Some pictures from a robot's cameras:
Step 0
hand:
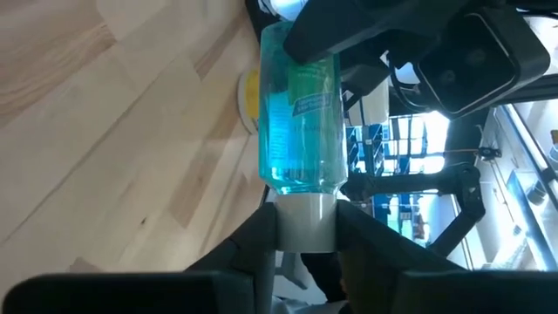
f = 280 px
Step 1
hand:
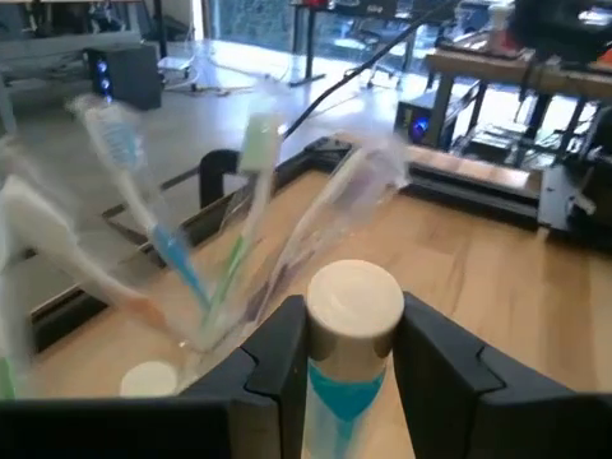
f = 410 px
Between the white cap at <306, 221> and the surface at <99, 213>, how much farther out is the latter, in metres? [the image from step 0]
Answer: 0.116
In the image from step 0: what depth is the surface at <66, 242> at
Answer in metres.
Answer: 0.188
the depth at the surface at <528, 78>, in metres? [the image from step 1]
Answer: 1.427
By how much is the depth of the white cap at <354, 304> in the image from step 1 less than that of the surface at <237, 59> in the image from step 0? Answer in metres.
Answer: 0.345
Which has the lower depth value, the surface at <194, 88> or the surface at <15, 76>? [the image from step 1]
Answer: surface at <15, 76>
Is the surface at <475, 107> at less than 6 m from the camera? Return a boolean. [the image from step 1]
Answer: True
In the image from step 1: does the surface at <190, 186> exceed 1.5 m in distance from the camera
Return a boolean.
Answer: True
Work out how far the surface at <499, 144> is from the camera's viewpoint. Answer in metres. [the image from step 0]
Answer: 3.996
